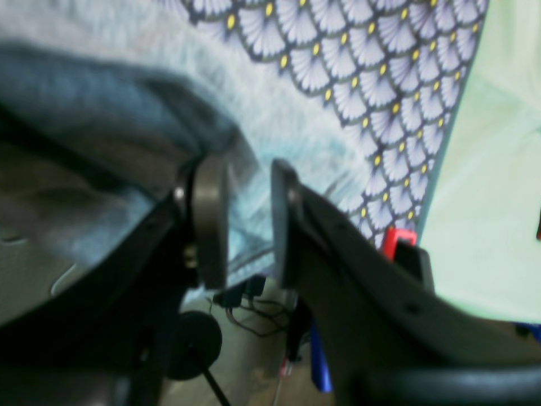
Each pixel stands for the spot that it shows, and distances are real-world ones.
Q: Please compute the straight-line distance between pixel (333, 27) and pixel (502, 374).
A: About 214 mm.
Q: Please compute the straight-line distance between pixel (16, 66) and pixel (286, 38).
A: About 145 mm.
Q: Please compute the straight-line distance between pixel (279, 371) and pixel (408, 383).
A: About 1263 mm.
